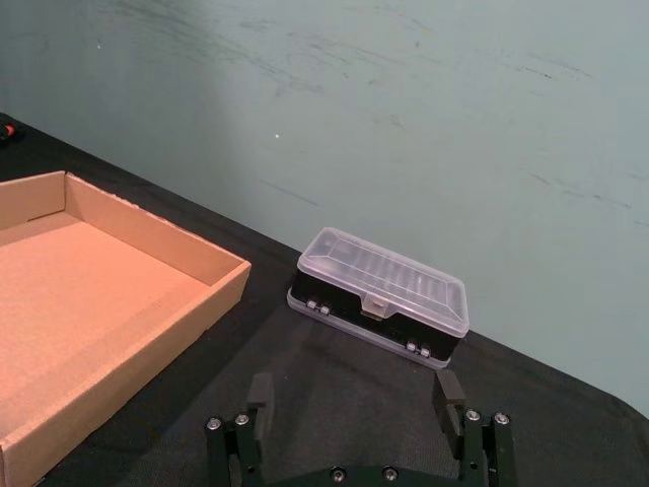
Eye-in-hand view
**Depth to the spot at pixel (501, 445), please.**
126 mm

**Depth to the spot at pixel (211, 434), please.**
130 mm

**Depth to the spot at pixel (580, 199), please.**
576 mm

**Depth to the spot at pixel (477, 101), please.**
579 mm

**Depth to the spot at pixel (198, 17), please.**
678 mm

